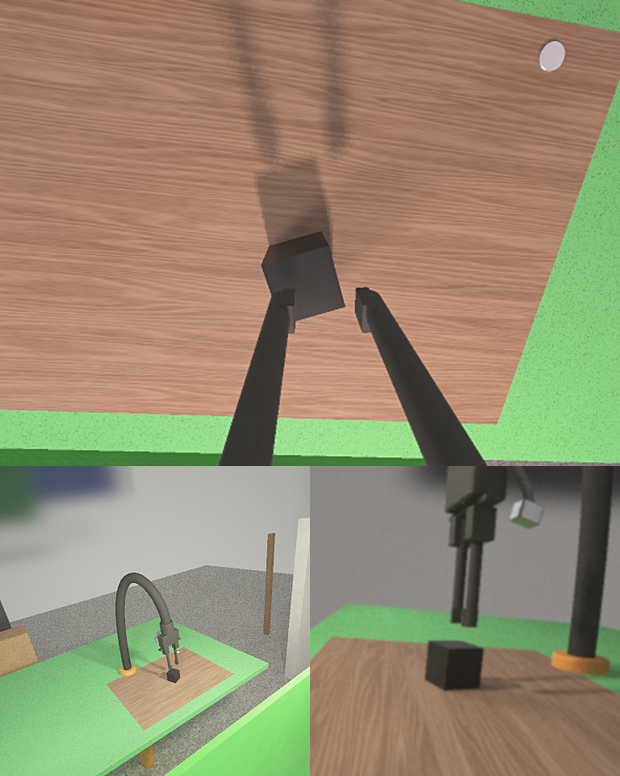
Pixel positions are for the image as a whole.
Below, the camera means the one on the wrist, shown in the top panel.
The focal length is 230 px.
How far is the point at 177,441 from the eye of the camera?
23.7 centimetres

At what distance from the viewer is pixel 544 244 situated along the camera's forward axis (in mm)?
214

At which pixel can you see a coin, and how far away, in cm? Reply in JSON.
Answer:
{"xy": [551, 56], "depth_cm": 17.7}

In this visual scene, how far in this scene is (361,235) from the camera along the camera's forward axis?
0.20m

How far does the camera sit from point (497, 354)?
23.8cm

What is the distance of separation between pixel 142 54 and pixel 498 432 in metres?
0.50

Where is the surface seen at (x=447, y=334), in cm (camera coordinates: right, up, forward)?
(13.8, -10.1, 22.9)

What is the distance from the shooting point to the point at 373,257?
0.21m

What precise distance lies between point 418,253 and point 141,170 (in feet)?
0.80

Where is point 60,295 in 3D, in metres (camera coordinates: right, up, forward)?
(-0.215, -0.054, 0.196)

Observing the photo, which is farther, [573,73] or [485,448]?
[485,448]

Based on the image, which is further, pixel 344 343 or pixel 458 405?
pixel 458 405

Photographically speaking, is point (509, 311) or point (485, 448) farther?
point (485, 448)

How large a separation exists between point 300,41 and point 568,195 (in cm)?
26.3

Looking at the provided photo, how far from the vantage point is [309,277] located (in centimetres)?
15.6

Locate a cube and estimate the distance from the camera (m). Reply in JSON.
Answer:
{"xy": [304, 273], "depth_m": 0.155}

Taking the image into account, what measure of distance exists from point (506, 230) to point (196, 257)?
0.28 metres

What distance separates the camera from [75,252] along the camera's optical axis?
189 mm

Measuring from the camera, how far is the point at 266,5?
16.0cm
